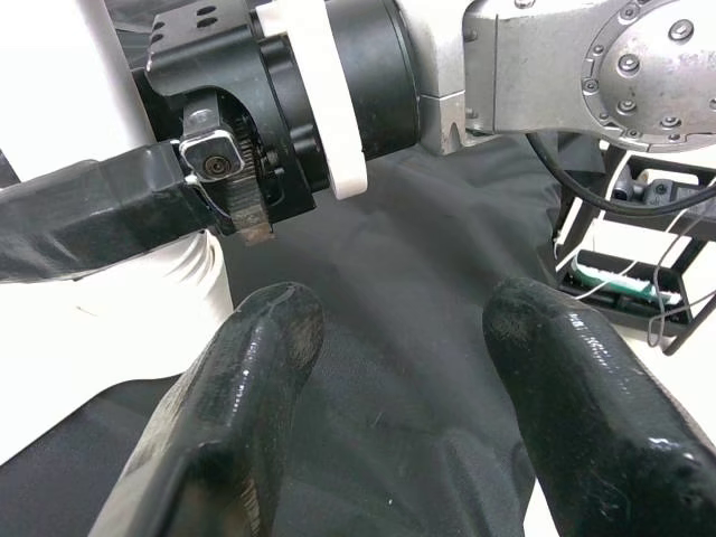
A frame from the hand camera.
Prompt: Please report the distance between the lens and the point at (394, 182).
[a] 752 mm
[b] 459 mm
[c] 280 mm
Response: c

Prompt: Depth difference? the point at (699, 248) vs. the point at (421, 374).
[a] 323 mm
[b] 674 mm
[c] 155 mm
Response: b

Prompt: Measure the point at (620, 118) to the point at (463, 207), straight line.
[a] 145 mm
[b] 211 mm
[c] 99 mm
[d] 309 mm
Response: a

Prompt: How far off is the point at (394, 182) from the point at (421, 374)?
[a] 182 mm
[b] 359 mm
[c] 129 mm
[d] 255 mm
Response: c

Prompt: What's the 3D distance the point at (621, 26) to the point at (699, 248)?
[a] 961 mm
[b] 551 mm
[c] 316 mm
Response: a

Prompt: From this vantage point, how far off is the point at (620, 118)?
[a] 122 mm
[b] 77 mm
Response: a

